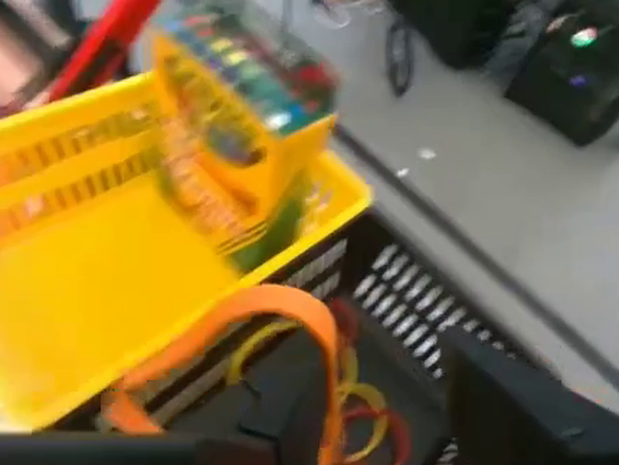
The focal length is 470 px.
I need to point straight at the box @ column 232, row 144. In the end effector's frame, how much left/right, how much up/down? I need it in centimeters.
left 5.6, then up 3.5

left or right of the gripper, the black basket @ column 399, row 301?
right

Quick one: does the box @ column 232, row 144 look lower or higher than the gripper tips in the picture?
higher

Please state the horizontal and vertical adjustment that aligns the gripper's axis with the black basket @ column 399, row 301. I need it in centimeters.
right 1.2, then down 4.0

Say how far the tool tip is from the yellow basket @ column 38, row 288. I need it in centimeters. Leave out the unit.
17.2

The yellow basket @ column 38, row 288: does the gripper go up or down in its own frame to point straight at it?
down

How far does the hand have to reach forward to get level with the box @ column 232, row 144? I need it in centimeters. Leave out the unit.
8.5

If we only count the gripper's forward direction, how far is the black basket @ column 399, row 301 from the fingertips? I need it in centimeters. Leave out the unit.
10.5

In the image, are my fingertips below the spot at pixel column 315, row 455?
no

